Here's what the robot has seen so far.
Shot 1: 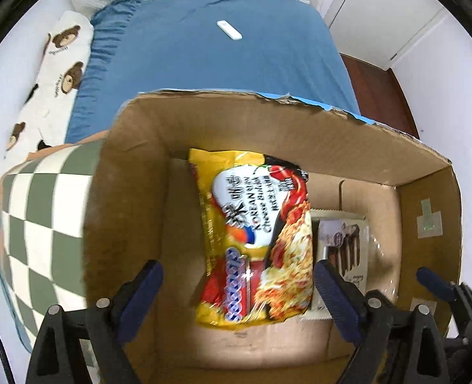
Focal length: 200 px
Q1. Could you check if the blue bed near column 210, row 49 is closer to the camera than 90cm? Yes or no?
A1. yes

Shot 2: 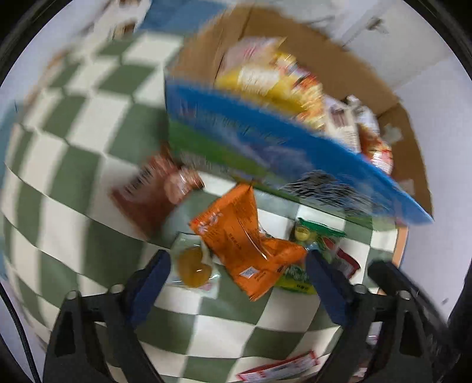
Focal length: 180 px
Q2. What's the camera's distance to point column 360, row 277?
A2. 21.2cm

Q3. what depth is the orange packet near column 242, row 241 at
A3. 17.6cm

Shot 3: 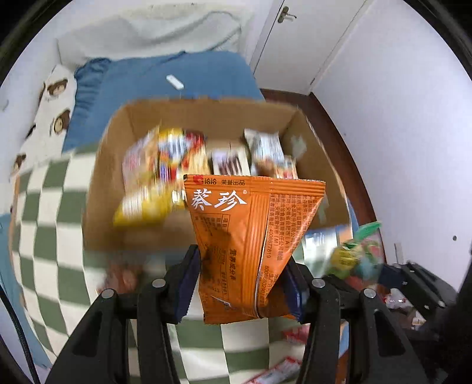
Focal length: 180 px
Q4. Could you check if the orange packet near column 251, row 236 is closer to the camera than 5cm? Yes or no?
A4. no

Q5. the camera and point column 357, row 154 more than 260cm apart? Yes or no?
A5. no

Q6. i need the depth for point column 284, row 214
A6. 8.5cm

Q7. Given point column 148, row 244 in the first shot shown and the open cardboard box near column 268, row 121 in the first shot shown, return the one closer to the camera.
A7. the open cardboard box near column 268, row 121 in the first shot shown

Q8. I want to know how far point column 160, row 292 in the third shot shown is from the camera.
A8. 6.5cm

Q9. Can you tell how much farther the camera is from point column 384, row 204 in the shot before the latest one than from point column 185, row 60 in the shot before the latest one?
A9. 4.6cm

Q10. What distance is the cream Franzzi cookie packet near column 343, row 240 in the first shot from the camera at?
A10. 17.0cm

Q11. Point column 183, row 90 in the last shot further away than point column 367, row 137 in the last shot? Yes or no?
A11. no

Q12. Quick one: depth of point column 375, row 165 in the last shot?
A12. 131.1cm

